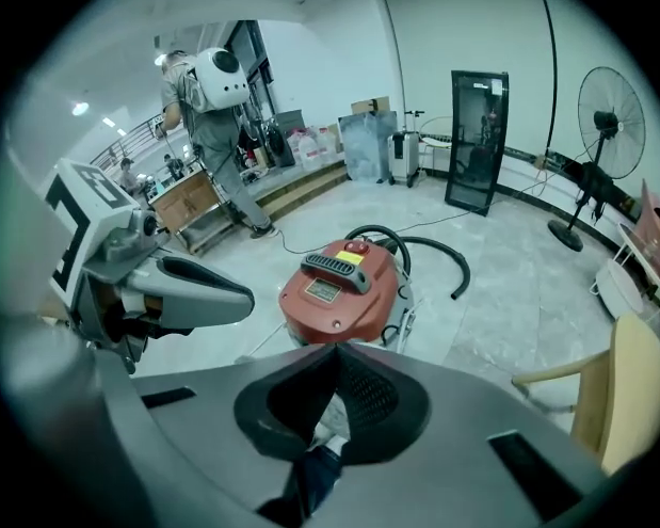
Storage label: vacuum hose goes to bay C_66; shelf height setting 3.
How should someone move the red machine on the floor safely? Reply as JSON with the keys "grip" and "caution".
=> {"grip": "hold it by the handle on top", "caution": "keep the hose and cords from snagging"}
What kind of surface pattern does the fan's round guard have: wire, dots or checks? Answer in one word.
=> Wire
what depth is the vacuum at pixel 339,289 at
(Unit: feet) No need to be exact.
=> 1 foot
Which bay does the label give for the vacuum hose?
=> Bay C_66
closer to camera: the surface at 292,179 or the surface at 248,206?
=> the surface at 248,206
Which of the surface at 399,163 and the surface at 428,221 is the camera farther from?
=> the surface at 399,163
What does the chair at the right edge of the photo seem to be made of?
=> Light-coloured wood
